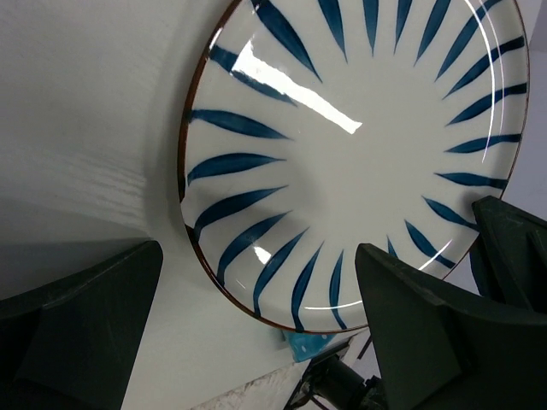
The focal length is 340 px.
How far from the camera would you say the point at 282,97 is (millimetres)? It's roughly 144 millimetres from the lens.
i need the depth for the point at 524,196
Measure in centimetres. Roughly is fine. Depth: 72 centimetres.
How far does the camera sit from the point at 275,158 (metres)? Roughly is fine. Depth: 0.15 metres.
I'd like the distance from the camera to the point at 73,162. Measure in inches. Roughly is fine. It's roughly 4 inches from the lens.
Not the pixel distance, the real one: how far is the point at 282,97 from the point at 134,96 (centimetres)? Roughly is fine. Around 6 centimetres, point to point.
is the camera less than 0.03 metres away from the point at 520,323 No.
